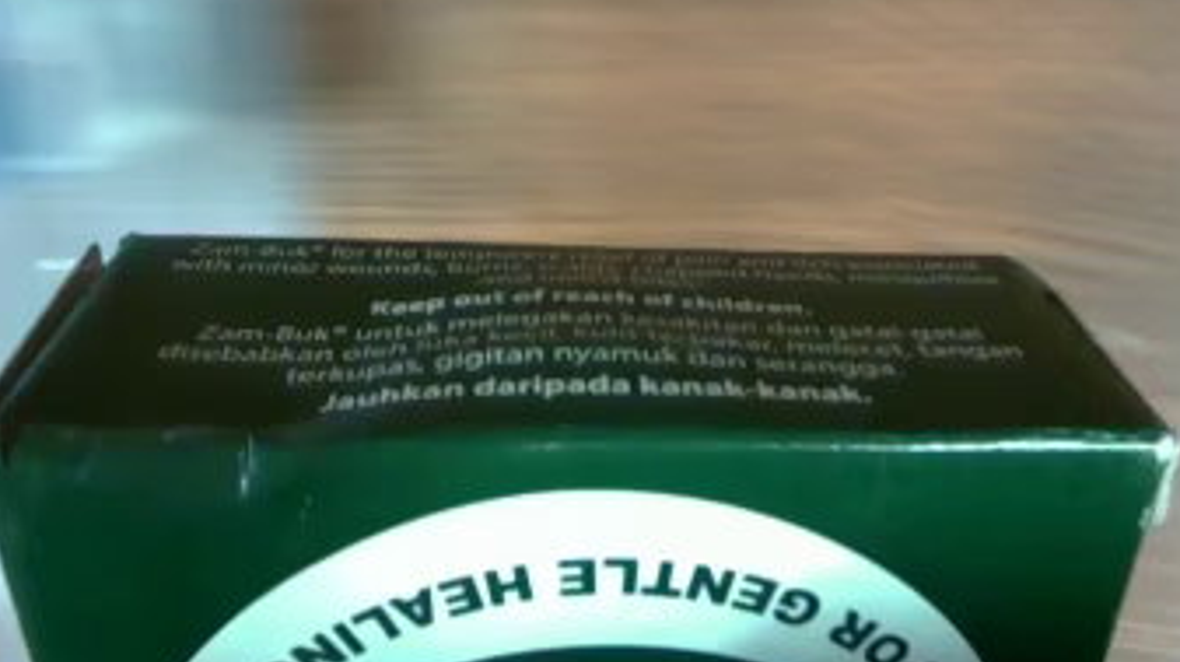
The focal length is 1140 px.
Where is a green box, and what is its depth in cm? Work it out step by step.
Location: (561, 558)
Opposite edges: (2, 549), (1130, 572)
Size in pixels = sqrt((1130 - 2)^2 + (572 - 549)^2) = 1128 px
Actual size ≈ 6.2 cm
Distance = focal length * actual size / size in pixels = 1140 * 6.2 / 1128 = 6.3 cm
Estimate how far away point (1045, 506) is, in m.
0.061
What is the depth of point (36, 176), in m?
0.237
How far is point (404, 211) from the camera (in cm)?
22.2
